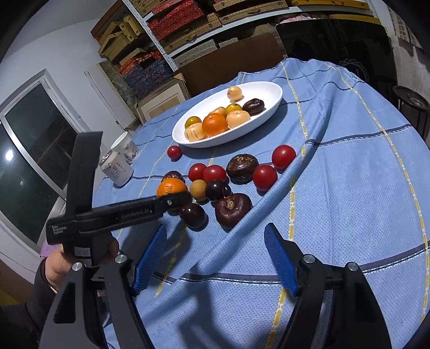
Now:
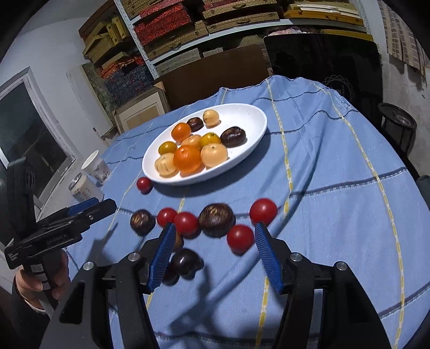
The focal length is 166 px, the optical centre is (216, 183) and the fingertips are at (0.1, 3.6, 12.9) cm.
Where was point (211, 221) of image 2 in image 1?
[238, 166]
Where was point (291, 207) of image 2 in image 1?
[308, 151]
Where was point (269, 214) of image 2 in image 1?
[289, 157]
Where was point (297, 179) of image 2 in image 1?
[311, 131]
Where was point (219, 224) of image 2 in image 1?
[245, 168]
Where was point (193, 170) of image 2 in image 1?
[220, 133]
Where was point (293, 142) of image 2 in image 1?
[306, 107]
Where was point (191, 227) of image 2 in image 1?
[220, 176]
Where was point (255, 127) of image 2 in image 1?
[273, 98]
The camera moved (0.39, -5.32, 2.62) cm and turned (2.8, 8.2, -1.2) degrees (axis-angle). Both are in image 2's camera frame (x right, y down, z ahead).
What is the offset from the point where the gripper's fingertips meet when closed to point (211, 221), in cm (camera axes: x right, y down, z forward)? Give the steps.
In image 1: (238, 166)
Lens distortion: small
Without the rotation = (238, 166) rotated by (-2.8, -8.2, 1.2) degrees = (214, 174)
Parallax in y = 174 - 221 = -47 px
Pixels from centre = 174 - 183 = -9 px
Depth = (focal length * move down - pixels from centre * move ahead) / parallax = (166 * (-5.32) - (-9) * 2.62) / (-47) = (-883.12 - (-23.58)) / (-47) = -859.54 / (-47) = 18.3 cm
Right of the camera = (x - centre x) * depth / focal length = (211 - 216) * 18.3 / 166 = -0.6 cm
Down from the camera = (y - centre y) * depth / focal length = (221 - 183) * 18.3 / 166 = 4.2 cm
From the fingertips = (right, down, depth) - fingertips = (-0.6, 4.2, 18.3) - (0.1, 3.6, 12.9) = (-0.7, 0.6, 5.4) cm
Between the fingers? no
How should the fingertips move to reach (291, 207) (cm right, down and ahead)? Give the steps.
In image 1: (308, 151)
Lens distortion: too large to triangulate
Estimated depth: about 16.5 cm
Right of the camera: about 8.2 cm
Down from the camera: about 2.7 cm
From the fingertips = (right, down, depth) - fingertips = (8.2, 2.7, 16.5) - (0.1, 3.6, 12.9) = (8.1, -0.9, 3.6) cm
Between the fingers? no
